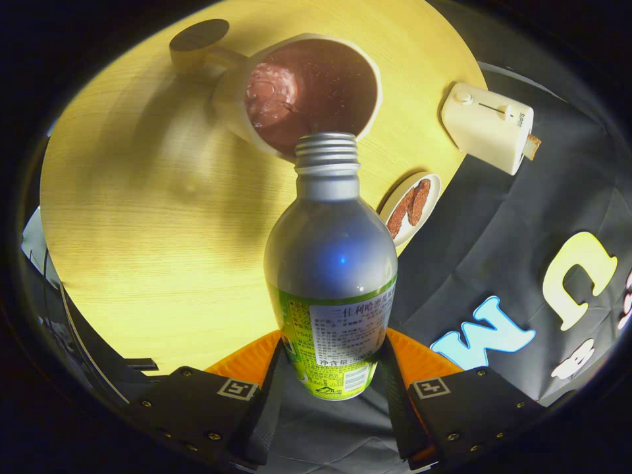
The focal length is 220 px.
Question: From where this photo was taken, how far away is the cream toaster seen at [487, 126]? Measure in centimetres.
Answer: 21.6 cm

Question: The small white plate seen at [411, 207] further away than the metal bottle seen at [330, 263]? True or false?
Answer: true

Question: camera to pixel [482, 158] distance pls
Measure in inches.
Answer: 13.8 in

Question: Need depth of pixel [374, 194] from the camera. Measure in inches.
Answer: 13.5 in

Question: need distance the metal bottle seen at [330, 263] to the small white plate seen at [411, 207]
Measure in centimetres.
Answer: 40.7 cm

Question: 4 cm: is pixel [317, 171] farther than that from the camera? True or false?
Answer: true

